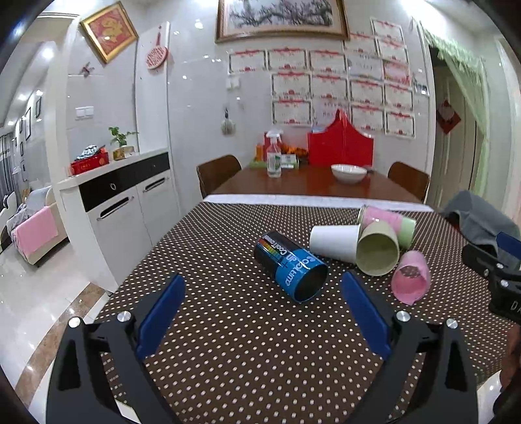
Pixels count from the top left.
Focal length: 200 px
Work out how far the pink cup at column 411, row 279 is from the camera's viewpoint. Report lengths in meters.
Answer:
About 0.271 m.
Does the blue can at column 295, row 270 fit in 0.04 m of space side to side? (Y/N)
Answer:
N
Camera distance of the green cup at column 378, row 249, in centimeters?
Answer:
About 31.3 cm from the camera.
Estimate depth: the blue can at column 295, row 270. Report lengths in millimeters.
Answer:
It's about 249 mm away.
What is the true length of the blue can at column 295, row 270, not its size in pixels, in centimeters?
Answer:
12.1 cm, roughly.
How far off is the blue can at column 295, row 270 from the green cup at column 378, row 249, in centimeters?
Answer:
The distance is about 17.8 cm.
